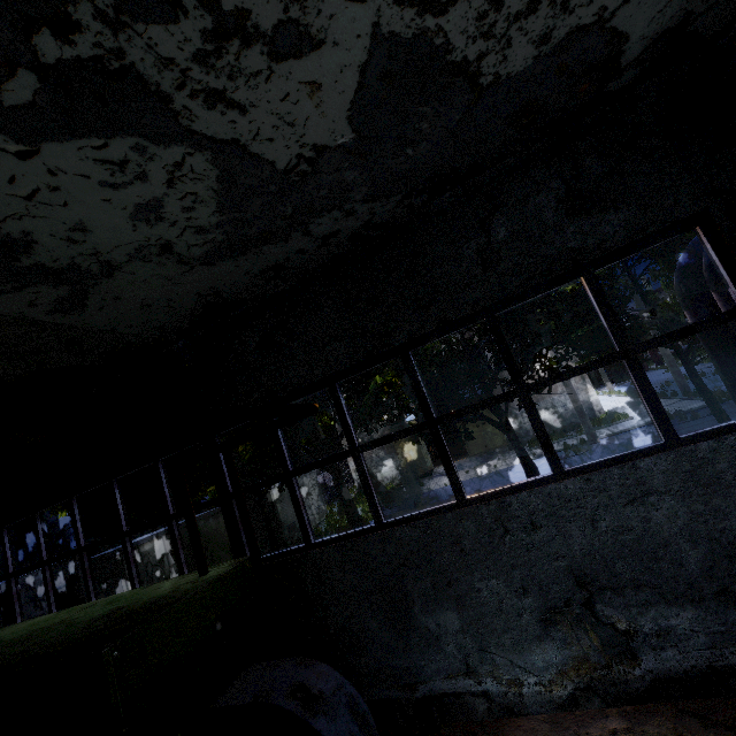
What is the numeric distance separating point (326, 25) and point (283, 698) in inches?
231

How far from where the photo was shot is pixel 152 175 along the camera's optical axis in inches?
136

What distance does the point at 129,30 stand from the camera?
2393 mm

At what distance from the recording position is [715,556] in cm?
414

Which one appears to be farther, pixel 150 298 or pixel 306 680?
pixel 150 298

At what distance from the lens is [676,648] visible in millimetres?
4207

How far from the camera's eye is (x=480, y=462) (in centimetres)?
2500

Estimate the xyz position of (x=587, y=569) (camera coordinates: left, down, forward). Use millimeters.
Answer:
(-2711, 2498, 4555)

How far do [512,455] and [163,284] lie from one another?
23.0m

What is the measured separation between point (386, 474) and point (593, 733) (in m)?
25.1

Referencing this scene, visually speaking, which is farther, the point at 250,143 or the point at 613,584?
the point at 613,584

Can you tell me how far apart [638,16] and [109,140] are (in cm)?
513

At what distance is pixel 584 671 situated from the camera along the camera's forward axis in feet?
14.8

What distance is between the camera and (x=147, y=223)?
4.00m

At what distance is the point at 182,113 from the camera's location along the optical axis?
3010 millimetres

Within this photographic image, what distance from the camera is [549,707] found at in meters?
4.61

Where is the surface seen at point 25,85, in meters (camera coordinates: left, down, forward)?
(2.30, -1.90, 2.48)

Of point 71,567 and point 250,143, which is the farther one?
point 71,567

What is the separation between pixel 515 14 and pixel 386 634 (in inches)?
290

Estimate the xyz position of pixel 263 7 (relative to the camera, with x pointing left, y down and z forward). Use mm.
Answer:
(714, -2474, 2525)

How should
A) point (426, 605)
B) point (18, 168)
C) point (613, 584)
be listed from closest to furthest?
point (18, 168), point (613, 584), point (426, 605)

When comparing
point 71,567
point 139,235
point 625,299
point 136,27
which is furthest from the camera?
point 71,567

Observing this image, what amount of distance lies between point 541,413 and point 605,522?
22725 mm
